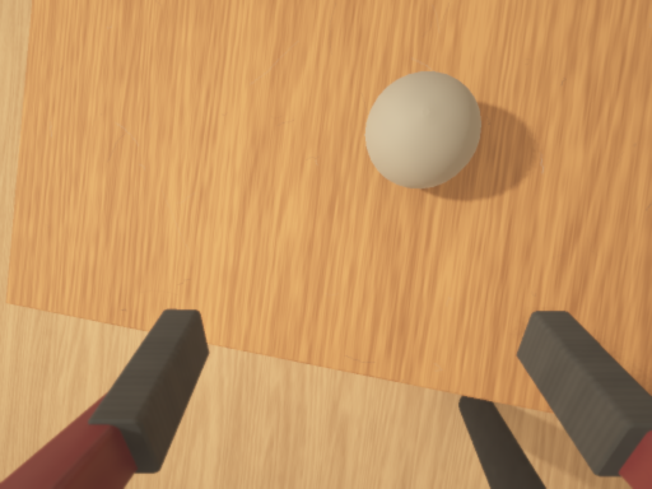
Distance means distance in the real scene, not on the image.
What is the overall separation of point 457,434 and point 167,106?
1031mm

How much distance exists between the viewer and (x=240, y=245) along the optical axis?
10.29 inches

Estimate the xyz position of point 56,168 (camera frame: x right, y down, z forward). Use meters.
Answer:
(-0.239, -0.067, 0.295)

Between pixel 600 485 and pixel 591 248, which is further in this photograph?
pixel 600 485

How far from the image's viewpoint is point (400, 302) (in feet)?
0.78

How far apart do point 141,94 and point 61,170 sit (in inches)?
3.98

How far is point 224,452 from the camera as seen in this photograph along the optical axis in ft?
3.46

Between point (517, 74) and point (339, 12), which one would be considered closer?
point (517, 74)

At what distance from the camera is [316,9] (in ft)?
0.81

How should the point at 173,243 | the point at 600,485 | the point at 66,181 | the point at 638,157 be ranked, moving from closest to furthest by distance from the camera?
the point at 638,157 → the point at 173,243 → the point at 66,181 → the point at 600,485

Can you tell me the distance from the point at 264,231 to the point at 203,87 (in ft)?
0.41

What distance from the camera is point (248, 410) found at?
1.04 meters

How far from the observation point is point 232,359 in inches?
41.15

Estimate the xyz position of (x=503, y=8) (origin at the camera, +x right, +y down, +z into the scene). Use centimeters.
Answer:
(11.9, -15.8, 22.2)

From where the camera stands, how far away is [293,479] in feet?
3.31

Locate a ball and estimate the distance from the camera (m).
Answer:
(423,129), 0.170 m

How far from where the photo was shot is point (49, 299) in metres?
0.30

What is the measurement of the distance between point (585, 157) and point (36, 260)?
0.44m
